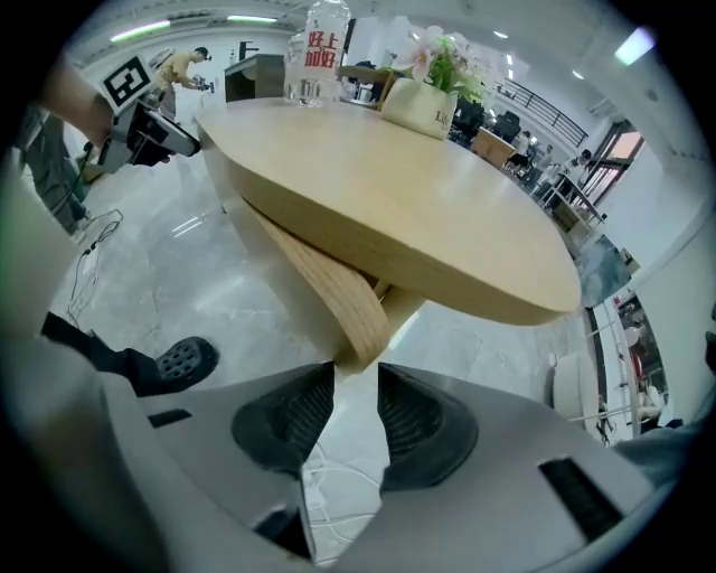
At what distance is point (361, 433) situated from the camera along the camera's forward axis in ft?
1.105

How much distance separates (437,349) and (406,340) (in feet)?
0.389

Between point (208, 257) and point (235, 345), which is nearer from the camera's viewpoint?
point (235, 345)

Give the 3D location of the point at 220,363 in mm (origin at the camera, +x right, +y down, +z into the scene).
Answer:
(-362, 216, 347)

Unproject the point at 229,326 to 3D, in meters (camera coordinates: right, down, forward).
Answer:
(-0.364, 0.127, 0.404)

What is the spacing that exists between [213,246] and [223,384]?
1.624 feet

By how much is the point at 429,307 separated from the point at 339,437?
1.616 ft

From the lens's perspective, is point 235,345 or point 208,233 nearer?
point 235,345

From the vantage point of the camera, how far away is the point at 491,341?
22.22 inches

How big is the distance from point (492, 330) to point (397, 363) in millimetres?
484

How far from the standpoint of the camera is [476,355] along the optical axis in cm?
51.9

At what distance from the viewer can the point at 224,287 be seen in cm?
45.9

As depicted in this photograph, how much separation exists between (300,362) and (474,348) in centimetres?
60.3

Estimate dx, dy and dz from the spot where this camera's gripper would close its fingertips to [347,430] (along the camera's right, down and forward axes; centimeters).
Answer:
(-2.0, 31.4, 23.0)

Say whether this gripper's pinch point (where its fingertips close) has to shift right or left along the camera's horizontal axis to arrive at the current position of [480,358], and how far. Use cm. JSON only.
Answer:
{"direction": "right", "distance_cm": 46.1}

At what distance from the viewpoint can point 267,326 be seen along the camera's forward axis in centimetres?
43.4

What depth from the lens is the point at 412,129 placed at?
199 millimetres

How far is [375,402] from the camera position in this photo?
0.387m

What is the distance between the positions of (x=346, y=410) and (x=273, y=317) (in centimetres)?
32.0

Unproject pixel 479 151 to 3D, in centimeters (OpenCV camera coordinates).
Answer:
(184.8, -198.1, 185.6)

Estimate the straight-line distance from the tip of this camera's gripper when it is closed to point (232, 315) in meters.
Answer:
0.483

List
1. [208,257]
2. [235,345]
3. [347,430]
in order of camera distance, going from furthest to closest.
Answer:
[208,257] > [235,345] > [347,430]

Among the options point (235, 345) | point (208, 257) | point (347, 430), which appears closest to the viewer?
point (347, 430)

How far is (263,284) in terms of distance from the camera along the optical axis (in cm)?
49.7

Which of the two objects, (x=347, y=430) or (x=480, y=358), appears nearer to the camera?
(x=347, y=430)

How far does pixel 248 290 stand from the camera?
476mm

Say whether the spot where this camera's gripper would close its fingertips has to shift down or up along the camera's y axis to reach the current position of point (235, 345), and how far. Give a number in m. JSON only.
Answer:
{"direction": "down", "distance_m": 0.120}
